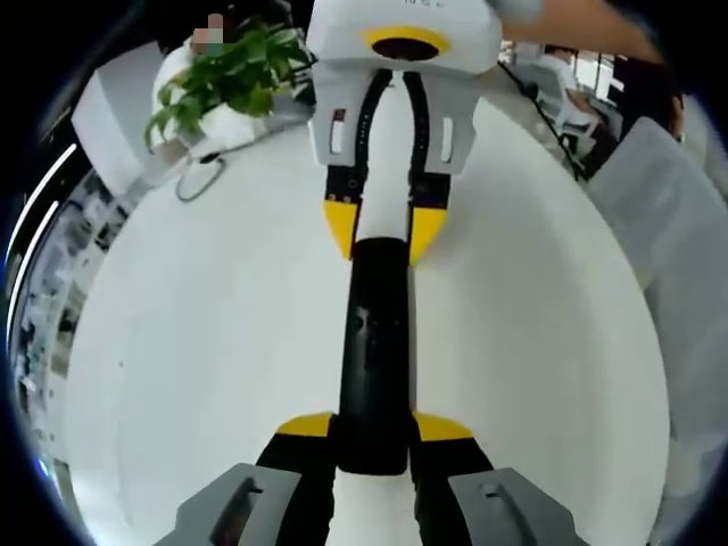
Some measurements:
[request] Estimate, in the real 3D scene, the distance from the point at (346, 405) to the point at (224, 209).
[reply] Approximately 0.306 m
[request] 0.2 m: is the point at (443, 394) farther than that from the camera? Return a boolean.
[reply] False
[request] From the camera, how far is the point at (300, 236)?
[reply] Approximately 0.213 m
